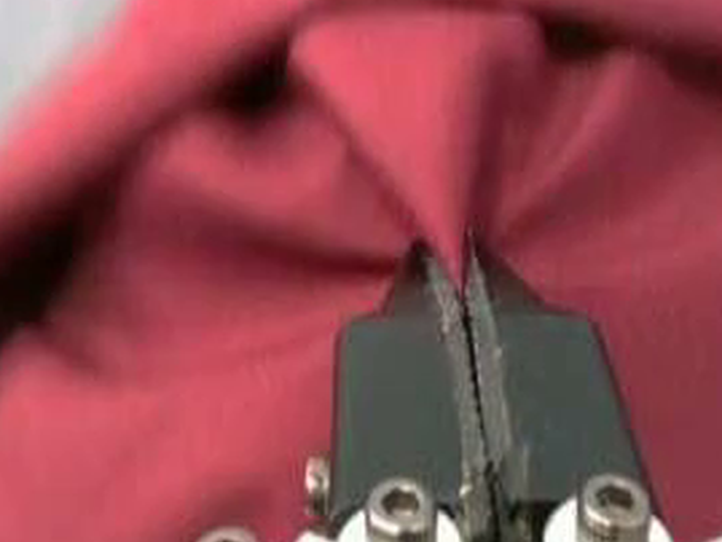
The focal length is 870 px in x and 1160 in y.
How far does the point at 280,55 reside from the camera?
17.4cm

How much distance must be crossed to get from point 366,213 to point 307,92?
0.023 metres

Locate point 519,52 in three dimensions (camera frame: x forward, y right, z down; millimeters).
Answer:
(163, 29, -30)

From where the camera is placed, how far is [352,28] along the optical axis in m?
0.167

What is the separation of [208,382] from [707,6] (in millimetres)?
108

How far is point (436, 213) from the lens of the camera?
0.476 ft

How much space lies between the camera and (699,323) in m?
0.155

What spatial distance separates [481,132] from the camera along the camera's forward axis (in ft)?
0.512

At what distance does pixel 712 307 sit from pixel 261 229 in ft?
0.273

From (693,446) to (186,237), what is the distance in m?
0.099

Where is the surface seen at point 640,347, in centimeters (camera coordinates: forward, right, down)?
(15.4, 4.9, 1.0)

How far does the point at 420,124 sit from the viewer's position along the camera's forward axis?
0.155 metres

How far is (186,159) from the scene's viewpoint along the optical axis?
17.1 cm

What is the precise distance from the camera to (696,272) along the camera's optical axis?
0.158 m

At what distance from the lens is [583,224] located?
6.43 inches

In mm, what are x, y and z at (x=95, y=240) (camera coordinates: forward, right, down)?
(184, -56, -5)

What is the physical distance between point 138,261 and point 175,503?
4.4 centimetres

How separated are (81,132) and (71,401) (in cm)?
4.1
